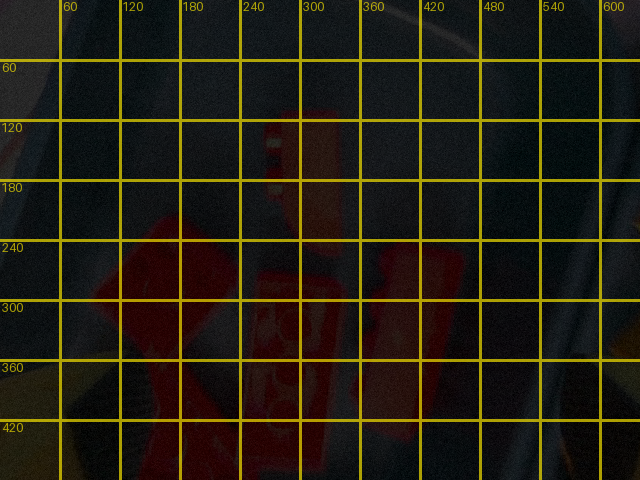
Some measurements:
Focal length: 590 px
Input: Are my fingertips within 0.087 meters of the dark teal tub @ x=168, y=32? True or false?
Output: False.
